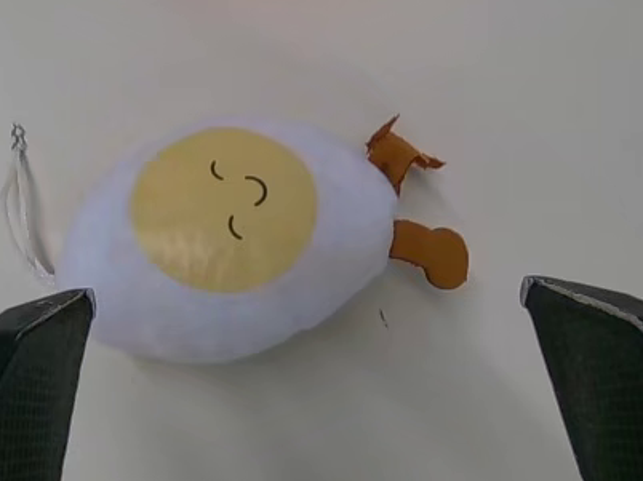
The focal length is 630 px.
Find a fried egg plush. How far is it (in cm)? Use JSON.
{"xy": [229, 237], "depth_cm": 15.6}
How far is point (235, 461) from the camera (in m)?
0.17
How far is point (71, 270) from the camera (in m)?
0.17
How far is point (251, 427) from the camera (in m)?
0.17
